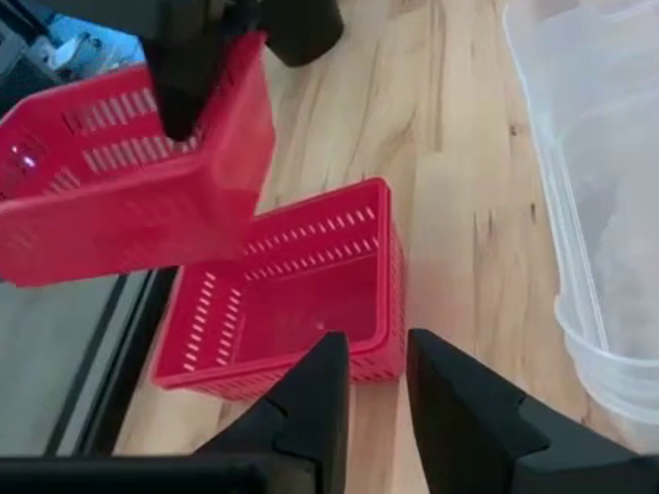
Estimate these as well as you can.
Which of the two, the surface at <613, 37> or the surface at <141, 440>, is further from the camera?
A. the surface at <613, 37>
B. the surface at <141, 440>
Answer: B.
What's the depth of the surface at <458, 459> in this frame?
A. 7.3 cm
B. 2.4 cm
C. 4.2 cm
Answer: A.
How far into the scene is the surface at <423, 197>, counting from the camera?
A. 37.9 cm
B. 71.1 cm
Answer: A.
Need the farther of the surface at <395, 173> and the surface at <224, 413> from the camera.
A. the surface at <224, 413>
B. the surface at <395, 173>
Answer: B.
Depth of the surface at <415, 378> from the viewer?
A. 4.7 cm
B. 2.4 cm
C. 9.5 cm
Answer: C.
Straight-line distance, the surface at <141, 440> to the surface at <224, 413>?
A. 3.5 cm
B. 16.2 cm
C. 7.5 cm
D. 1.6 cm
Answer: C.
